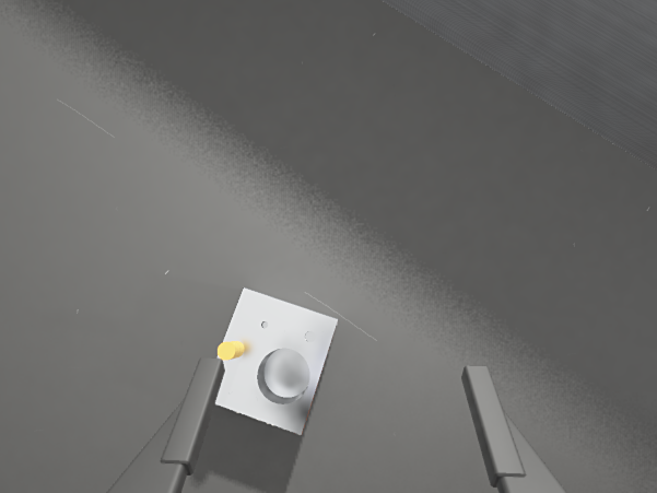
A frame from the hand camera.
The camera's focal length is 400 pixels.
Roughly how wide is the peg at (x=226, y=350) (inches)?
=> 0.4
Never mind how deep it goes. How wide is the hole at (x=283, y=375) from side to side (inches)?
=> 1.4
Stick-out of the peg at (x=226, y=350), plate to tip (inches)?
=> 1.0
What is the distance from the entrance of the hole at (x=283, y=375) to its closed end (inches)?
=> 1.1
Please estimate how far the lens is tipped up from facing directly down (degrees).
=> 12
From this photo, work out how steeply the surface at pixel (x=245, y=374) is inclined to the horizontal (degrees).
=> 0
